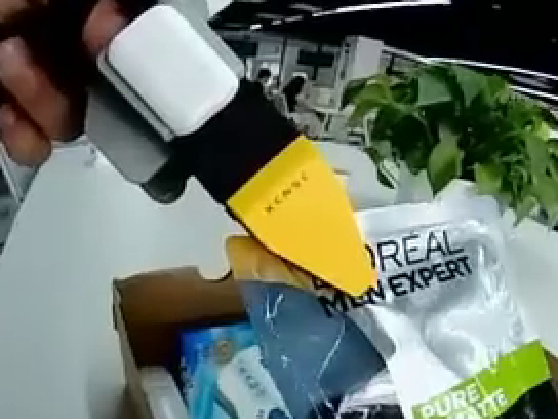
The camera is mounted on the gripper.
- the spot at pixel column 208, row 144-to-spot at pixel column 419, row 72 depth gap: 18.9 in
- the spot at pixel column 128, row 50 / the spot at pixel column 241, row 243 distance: 2.3 in
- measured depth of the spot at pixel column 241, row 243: 4.6 in
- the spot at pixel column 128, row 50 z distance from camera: 3.8 in
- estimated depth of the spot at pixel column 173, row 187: 5.6 in
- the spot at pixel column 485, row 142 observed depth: 22.6 in
